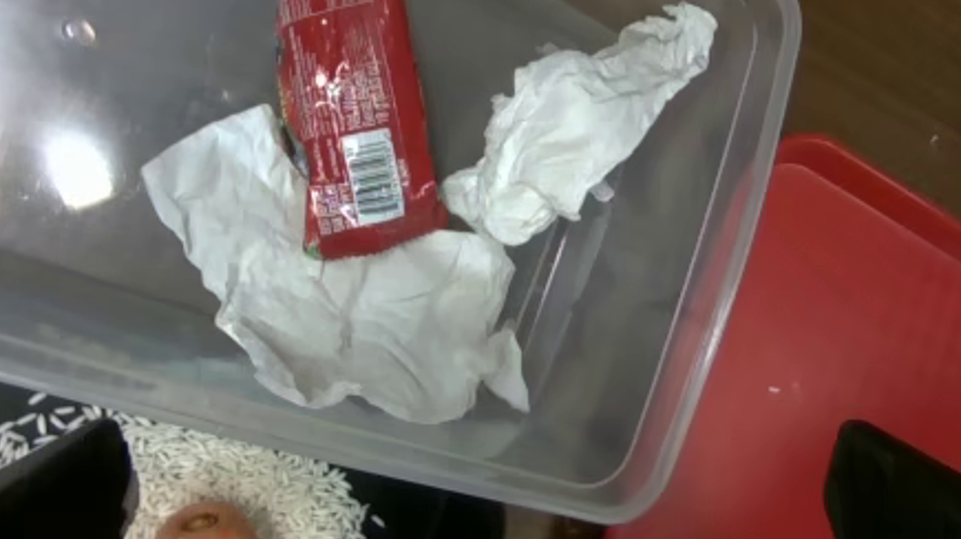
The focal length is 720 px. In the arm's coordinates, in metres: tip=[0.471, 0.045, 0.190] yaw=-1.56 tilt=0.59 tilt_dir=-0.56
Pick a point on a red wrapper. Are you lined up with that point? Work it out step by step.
Red wrapper: pixel (347, 82)
Going straight down, the gripper lands at: (320, 316)
Gap right in the picture ≈ 0.008 m
Gap up in the picture ≈ 0.080 m
Picture right, in the arm's axes = (cos(yaw), sin(yaw)) = (cos(-1.56), sin(-1.56)) = (0.011, -1.000)
Picture up, in the arm's axes = (-sin(yaw), cos(yaw)) = (1.000, 0.011)
Move = gap right · picture right + gap up · picture up = 0.008 · (0.011, -1.000) + 0.080 · (1.000, 0.011) = (0.080, -0.007) m
New position = tip + move = (0.471, 0.045) + (0.080, -0.007) = (0.551, 0.038) m
Length of the move = √(0.080² + (-0.007)²) = 0.080 m
Lined up (within 0.02 m)? 0.080 ≥ 0.02, so no
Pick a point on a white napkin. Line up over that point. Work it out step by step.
White napkin: pixel (367, 325)
Going straight down, the gripper lands at: (320, 316)
Gap right in the picture ≈ 0.019 m
Gap up in the picture ≈ -0.005 m
Picture right, in the arm's axes = (cos(yaw), sin(yaw)) = (cos(-1.56), sin(-1.56)) = (0.011, -1.000)
Picture up, in the arm's axes = (-sin(yaw), cos(yaw)) = (1.000, 0.011)
Move = gap right · picture right + gap up · picture up = 0.019 · (0.011, -1.000) + (-0.005) · (1.000, 0.011) = (-0.005, -0.019) m
New position = tip + move = (0.471, 0.045) + (-0.005, -0.019) = (0.466, 0.026) m
Length of the move = √((-0.005)² + (-0.019)²) = 0.01965 m
Already lined up (within 0.02 m)? 0.01965 < 0.02, so yes
